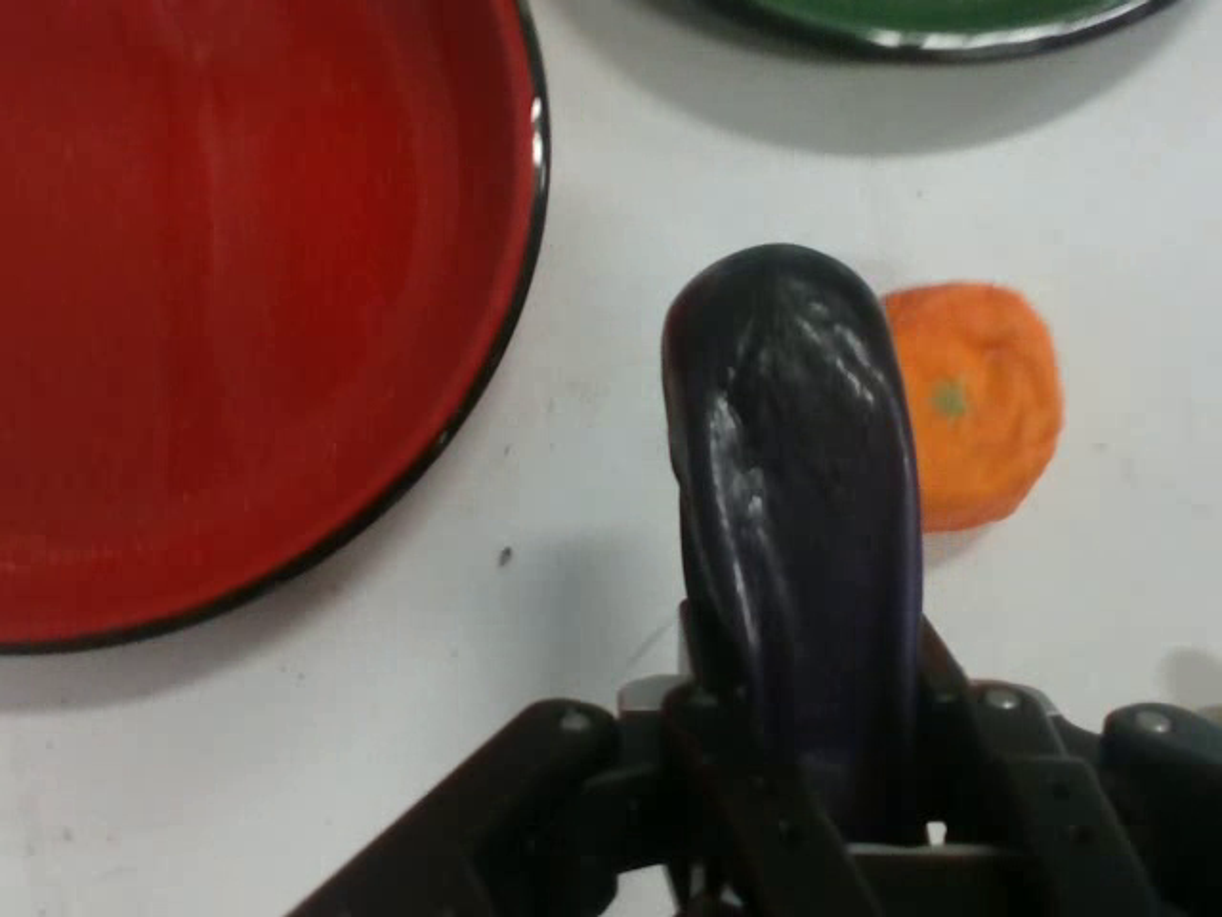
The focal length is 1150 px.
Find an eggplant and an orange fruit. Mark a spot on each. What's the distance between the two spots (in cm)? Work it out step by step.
Eggplant: at (802, 516), depth ≈ 15.0 cm
Orange fruit: at (978, 404), depth ≈ 25.9 cm
Difference across the image ≈ 6.0 cm
Depth difference = 25.9 - 15.0 = 10.9 cm
Distance = √(difference across the image² + depth difference²) = √(6.0² + 10.9²) = 12.4 cm
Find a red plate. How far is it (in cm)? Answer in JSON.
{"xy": [228, 304], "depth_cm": 30.2}
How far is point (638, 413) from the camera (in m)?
0.304
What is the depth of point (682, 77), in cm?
31.4
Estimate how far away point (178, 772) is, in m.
0.294
